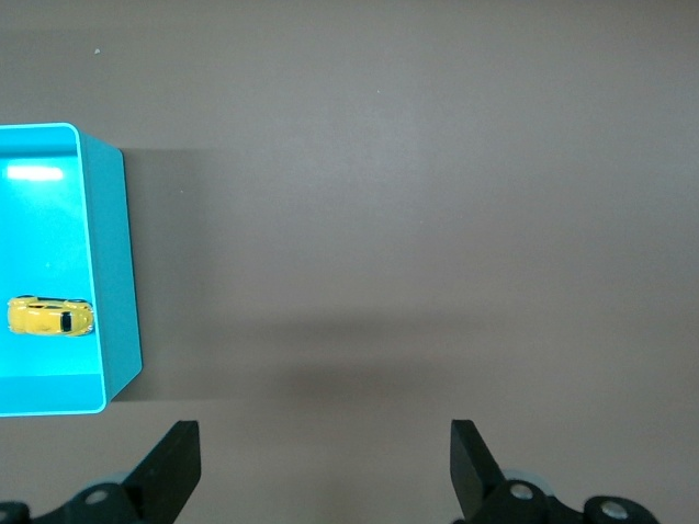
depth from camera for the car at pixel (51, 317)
The camera is 53.2 cm from the car at pixel (51, 317).
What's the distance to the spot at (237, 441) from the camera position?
I'd say 58.8 cm.
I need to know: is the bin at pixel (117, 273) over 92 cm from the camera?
No
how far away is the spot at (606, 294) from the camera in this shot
Looks like 55.6 cm.
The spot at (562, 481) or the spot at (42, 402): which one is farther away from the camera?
The spot at (562, 481) sits farther back.
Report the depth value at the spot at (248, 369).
Approximately 57.6 cm.
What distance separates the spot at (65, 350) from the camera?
Roughly 57.7 cm.
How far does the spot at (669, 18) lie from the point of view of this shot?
Approximately 51.7 cm.
